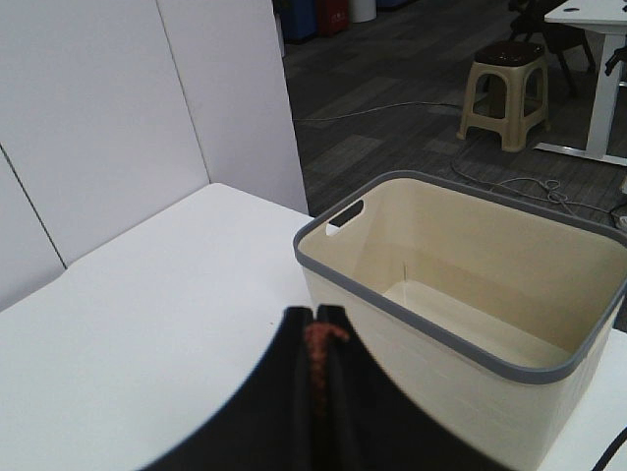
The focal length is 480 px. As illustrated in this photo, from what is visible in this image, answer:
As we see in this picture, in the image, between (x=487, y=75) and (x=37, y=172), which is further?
(x=487, y=75)

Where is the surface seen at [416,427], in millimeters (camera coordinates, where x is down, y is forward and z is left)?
(27, 71, -15)

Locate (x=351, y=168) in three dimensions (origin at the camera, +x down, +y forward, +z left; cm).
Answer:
(-38.9, 280.2, -22.0)

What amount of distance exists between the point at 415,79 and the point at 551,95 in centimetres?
105.1

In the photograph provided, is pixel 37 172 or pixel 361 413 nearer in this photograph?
pixel 361 413

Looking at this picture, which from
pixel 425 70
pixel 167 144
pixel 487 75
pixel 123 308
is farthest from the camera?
pixel 425 70

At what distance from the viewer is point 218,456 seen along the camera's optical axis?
0.06 m

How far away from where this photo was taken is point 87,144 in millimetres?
997

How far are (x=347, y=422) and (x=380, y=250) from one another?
74.0 centimetres

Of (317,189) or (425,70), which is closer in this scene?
(317,189)

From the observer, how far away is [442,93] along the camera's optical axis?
3.50 metres

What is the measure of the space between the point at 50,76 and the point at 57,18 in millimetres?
105

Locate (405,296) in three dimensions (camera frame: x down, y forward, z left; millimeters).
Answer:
(102, 825, -155)

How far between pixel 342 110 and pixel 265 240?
270.8 centimetres

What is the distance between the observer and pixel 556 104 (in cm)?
305.5

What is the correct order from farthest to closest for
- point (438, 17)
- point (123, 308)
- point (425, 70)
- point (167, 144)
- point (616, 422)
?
point (438, 17) > point (425, 70) > point (167, 144) > point (123, 308) > point (616, 422)

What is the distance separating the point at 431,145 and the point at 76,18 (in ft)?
7.56

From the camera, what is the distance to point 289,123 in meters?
1.52

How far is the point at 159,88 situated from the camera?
1.09 m

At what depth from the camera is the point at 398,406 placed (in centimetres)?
7.7

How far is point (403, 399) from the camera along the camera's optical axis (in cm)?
8.0

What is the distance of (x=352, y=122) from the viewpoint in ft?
10.95

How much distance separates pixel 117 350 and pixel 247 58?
2.733 feet
